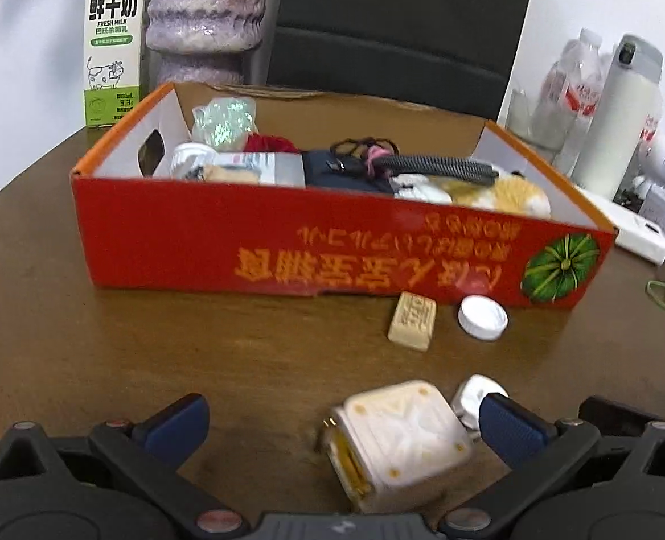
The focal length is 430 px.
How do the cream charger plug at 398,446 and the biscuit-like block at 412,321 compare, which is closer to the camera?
cream charger plug
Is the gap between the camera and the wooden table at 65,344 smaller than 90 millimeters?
No
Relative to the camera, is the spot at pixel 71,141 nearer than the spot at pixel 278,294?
No
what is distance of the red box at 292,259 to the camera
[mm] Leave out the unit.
221
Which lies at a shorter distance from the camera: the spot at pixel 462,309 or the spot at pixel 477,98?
spot at pixel 462,309
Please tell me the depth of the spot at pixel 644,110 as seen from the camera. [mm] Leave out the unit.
374
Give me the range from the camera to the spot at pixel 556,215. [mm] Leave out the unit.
302
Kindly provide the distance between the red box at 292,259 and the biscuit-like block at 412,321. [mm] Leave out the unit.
72
